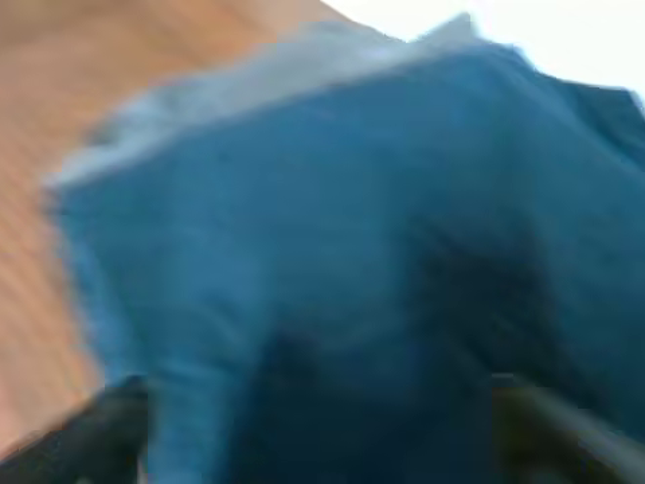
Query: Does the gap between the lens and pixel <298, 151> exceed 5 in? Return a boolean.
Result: True
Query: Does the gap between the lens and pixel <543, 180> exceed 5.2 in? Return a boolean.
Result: True
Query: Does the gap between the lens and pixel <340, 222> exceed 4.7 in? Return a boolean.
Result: True
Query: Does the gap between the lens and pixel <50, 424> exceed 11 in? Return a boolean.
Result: False
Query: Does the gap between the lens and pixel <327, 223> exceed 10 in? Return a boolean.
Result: False
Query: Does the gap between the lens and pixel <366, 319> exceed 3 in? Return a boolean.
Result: True
